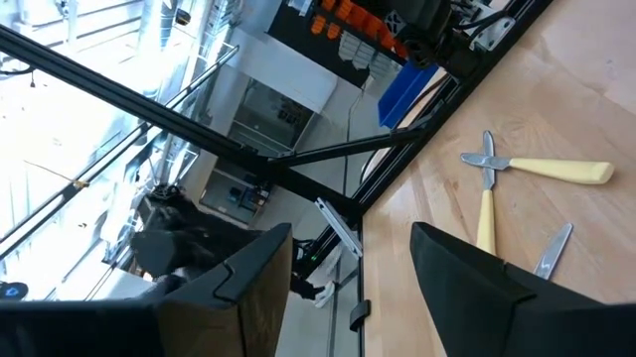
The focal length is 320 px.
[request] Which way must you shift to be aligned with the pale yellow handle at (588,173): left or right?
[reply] right
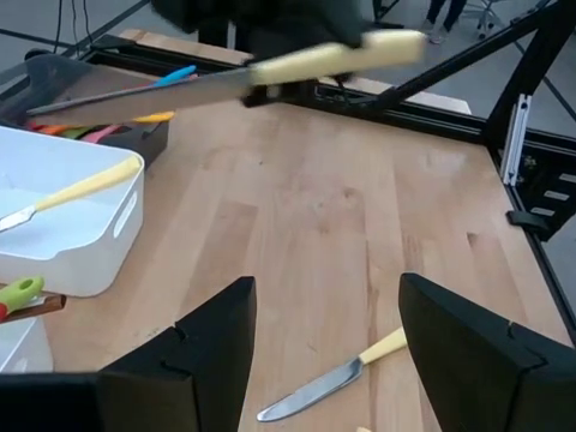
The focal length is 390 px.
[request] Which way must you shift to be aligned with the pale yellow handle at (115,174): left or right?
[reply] left
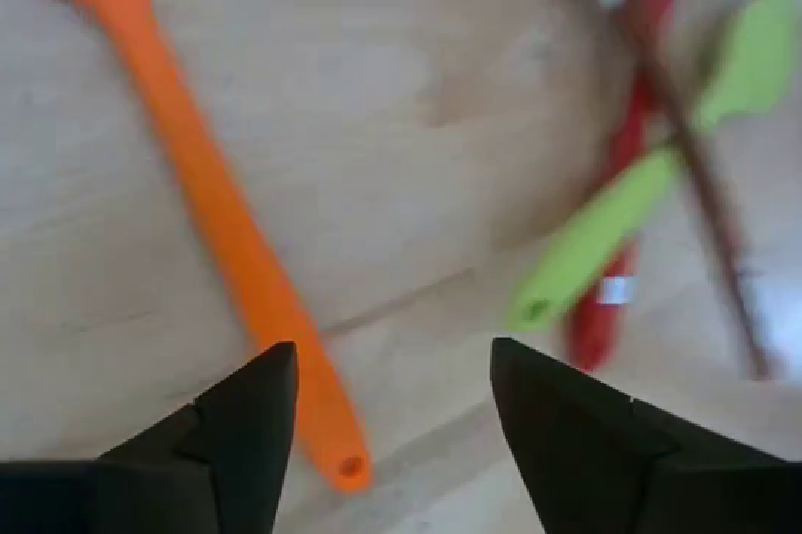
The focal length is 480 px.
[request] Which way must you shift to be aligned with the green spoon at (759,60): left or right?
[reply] right
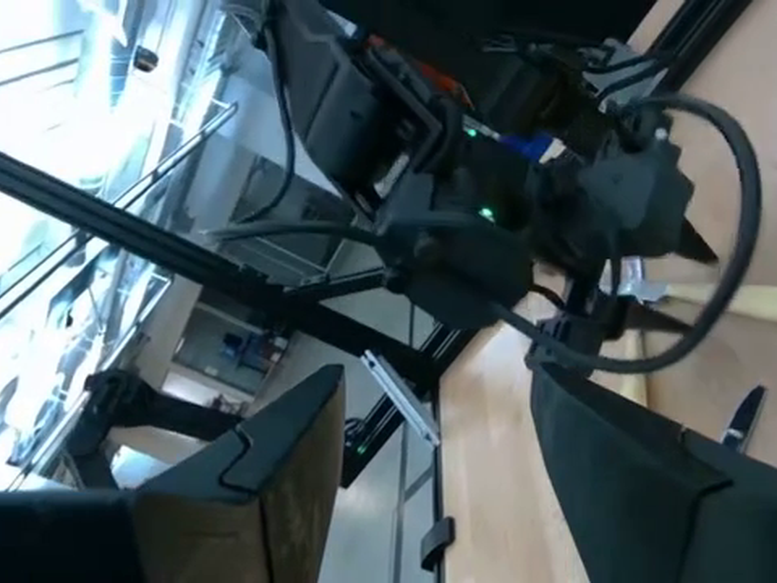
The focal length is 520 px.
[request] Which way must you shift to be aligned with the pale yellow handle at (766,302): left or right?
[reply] right
